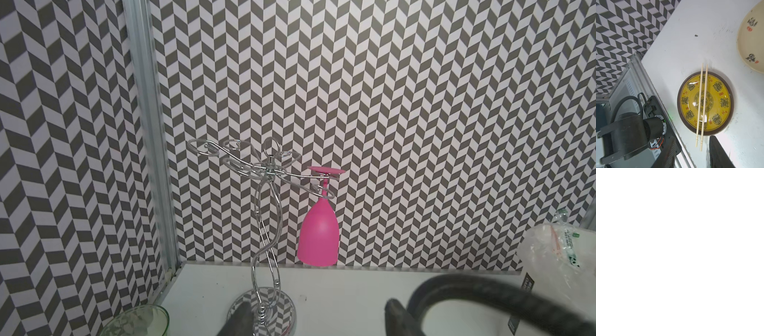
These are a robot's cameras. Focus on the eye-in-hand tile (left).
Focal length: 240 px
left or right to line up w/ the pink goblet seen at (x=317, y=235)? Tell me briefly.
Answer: Relative to the gripper, the pink goblet seen at (x=317, y=235) is on the right.
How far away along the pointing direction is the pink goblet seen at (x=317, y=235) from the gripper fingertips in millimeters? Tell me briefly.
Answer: The axial distance from the jaws to the pink goblet seen at (x=317, y=235) is 295 millimetres.
